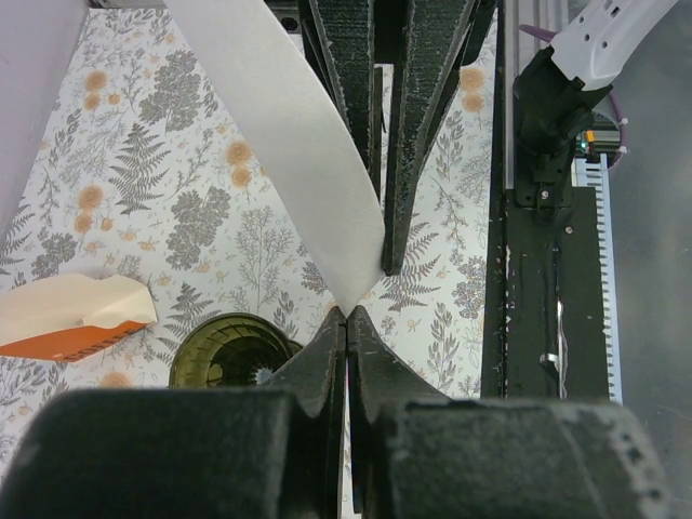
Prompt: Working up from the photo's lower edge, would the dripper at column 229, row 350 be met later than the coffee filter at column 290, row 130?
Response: no

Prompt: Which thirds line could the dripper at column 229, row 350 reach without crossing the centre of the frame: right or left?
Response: left

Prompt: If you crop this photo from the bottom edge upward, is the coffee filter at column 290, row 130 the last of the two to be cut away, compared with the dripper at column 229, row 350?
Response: yes

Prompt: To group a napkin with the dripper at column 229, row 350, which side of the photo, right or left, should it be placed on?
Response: left

